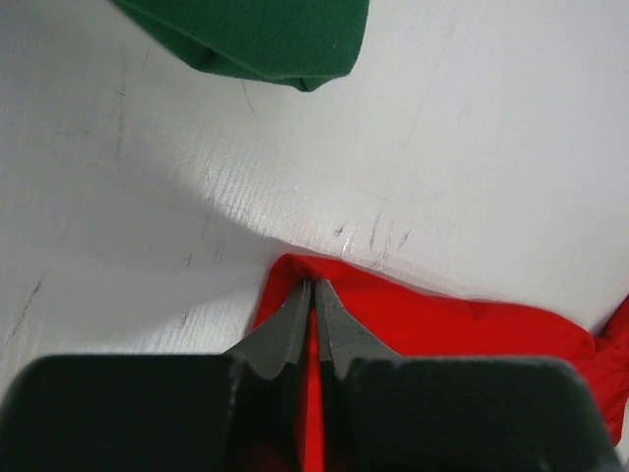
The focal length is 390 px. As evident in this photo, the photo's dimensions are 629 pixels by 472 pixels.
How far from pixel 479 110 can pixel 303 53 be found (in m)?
0.12

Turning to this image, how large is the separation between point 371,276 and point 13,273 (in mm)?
126

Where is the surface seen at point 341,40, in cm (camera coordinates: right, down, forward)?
(0.6, -5.0, 9.6)

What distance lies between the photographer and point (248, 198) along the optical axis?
134 mm

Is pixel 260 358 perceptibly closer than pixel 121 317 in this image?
Yes

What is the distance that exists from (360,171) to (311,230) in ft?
0.10

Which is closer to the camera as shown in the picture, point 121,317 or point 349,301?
point 121,317

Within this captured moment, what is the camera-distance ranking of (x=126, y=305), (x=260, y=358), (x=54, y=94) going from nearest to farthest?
(x=260, y=358) < (x=54, y=94) < (x=126, y=305)

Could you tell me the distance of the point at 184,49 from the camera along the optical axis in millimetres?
100

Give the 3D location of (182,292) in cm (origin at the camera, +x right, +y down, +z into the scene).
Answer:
(-4.6, 1.7, 13.2)

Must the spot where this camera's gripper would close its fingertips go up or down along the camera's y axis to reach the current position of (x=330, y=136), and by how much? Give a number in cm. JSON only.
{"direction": "up", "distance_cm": 5.6}

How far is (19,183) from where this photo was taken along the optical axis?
0.10 m

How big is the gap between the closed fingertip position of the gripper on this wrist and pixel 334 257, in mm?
20

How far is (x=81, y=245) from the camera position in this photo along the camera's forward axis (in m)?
0.11

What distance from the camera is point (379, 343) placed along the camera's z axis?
8.5 centimetres

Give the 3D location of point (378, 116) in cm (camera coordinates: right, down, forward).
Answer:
(2.4, -4.9, 15.1)

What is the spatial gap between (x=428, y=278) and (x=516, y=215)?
0.235 feet

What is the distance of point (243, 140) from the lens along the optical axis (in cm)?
12.6

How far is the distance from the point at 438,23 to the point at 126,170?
0.13m

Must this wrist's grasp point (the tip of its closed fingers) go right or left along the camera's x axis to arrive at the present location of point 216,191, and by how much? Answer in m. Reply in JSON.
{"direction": "left", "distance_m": 0.031}

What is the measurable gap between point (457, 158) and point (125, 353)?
0.16 m

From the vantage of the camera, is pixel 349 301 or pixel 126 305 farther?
pixel 349 301

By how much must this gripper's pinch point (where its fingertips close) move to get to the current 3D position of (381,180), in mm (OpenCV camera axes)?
(29, -43, 14)

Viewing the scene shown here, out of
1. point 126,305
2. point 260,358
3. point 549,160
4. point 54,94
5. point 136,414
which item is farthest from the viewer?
point 549,160

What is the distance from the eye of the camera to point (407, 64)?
0.15 metres

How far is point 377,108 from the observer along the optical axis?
0.493 feet

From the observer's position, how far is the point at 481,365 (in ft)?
0.11
